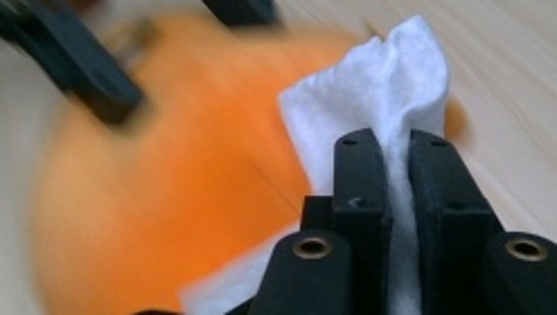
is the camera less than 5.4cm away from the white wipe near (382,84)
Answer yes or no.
No
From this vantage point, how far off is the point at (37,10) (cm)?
Approximately 14.2cm
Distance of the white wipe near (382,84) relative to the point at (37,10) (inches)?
Approximately 3.8in
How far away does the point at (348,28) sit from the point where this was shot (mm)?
Approximately 280mm
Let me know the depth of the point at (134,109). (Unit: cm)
Approximately 13.3cm
